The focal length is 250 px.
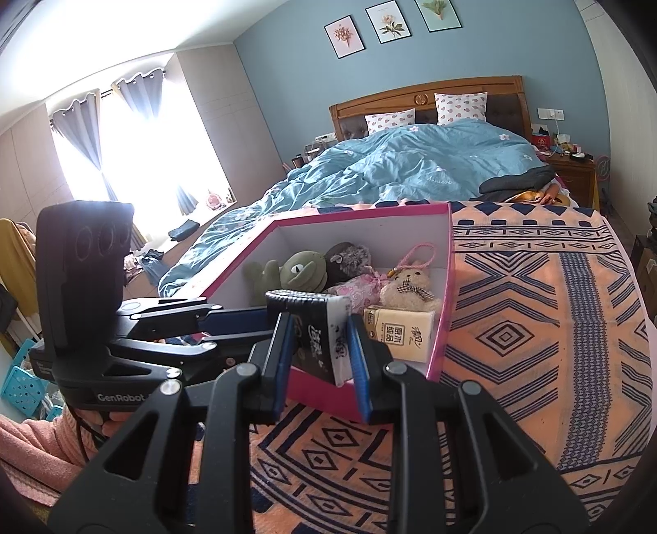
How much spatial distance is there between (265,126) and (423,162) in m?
2.330

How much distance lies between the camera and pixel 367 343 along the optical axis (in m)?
0.094

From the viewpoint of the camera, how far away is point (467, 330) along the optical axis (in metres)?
0.245

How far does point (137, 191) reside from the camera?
1.920 meters

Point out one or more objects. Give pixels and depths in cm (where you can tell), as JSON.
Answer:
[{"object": "blue duvet", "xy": [410, 164], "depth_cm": 103.0}, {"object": "box", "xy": [439, 353]}, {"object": "nightstand", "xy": [575, 168]}]

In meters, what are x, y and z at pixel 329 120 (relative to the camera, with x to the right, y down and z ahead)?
(0.114, -1.377, 2.270)

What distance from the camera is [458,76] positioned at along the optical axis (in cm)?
134.7

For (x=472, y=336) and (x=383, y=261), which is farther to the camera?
(x=383, y=261)

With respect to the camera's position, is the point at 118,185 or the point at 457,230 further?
the point at 118,185

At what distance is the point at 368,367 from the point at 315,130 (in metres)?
2.730

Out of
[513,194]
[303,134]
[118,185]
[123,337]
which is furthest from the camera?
[303,134]

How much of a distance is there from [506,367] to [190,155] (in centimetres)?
284.4

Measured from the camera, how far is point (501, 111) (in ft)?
4.049

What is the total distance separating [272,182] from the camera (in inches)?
112.03

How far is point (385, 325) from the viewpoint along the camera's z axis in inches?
9.70

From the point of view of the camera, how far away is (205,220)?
228.2cm

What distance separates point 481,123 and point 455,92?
46.8cm

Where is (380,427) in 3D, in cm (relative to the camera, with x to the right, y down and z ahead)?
(6.0, 16.3, 19.8)
